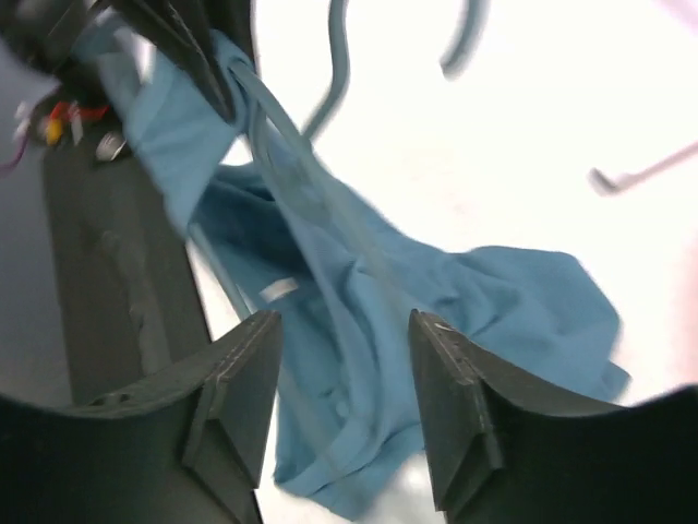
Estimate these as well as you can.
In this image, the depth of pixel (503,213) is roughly 0.387 metres.
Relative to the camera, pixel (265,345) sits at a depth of 0.130 metres.
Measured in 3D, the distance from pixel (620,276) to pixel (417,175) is 0.195 metres.
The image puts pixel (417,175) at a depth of 0.413 metres.
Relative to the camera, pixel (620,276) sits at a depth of 0.353 metres.
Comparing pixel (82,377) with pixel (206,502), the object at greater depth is pixel (82,377).
